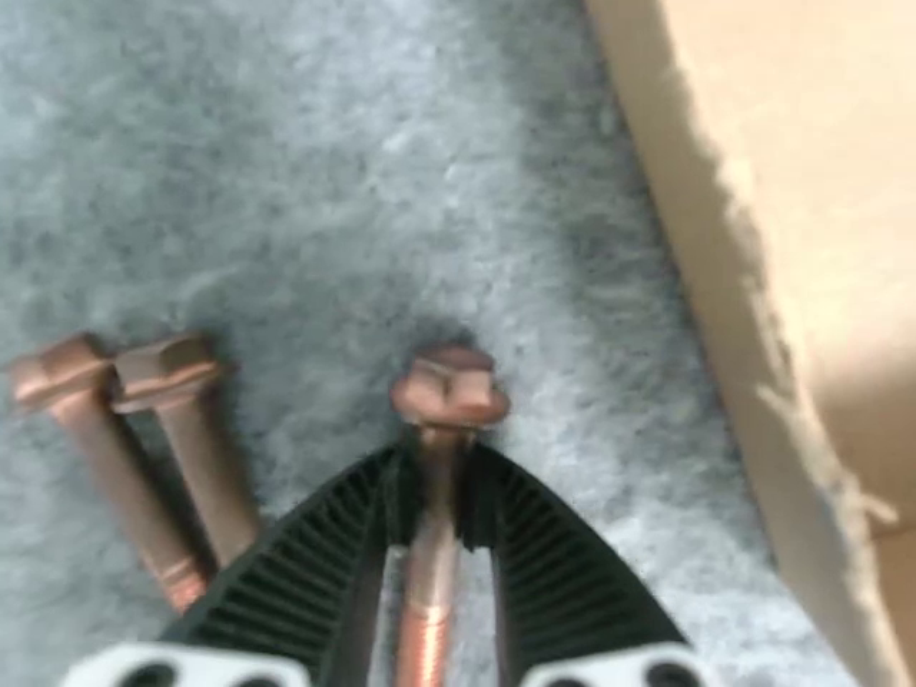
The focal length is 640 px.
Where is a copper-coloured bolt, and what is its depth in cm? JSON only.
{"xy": [62, 379], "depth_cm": 10.6}
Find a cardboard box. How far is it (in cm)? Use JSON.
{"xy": [770, 110], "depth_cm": 9.9}
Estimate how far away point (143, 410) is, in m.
0.11
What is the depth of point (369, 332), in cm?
10.6
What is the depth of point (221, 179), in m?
0.10
